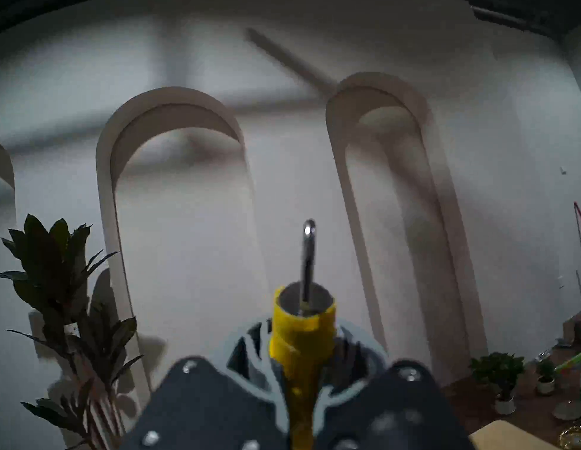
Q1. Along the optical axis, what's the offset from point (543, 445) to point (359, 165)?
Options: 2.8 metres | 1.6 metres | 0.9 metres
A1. 1.6 metres

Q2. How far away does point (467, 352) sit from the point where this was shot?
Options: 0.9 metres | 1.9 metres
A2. 1.9 metres

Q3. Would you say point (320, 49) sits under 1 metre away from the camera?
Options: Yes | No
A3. No

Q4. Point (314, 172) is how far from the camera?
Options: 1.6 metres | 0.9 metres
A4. 1.6 metres

